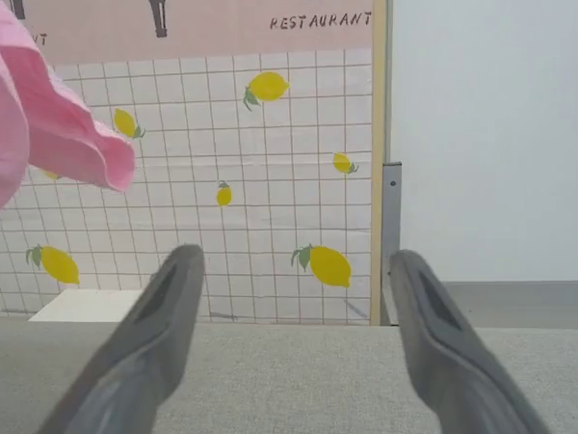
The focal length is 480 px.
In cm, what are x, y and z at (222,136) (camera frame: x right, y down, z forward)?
(-12.5, -15.1, 89.4)

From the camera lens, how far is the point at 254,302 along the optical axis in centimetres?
100.0

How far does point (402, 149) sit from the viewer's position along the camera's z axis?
1.030 meters

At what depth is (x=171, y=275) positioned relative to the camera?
99mm

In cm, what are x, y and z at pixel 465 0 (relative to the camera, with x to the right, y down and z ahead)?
(34.3, -41.9, 92.2)

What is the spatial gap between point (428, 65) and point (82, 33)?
670 mm

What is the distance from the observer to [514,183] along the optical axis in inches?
40.43

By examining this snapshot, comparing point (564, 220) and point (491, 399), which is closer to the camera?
point (491, 399)

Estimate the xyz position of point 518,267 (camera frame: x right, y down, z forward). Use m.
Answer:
(0.522, 0.115, 1.088)

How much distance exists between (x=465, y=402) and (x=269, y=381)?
12.66 inches

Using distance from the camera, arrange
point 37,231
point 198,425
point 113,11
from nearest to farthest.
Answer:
point 198,425 → point 113,11 → point 37,231

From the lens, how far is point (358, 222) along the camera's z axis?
913mm

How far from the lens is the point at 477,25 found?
3.068 ft

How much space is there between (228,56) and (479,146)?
1.809 feet

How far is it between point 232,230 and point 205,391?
0.595m

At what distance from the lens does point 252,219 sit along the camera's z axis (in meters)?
0.940

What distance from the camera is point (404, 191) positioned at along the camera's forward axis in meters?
1.060

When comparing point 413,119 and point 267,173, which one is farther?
point 413,119

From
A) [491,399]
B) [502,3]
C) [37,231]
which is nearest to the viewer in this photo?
[491,399]

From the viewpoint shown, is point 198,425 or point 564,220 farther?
point 564,220

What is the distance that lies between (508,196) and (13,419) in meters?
0.989

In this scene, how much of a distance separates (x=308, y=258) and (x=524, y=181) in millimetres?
495

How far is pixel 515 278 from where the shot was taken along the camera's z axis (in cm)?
109.7
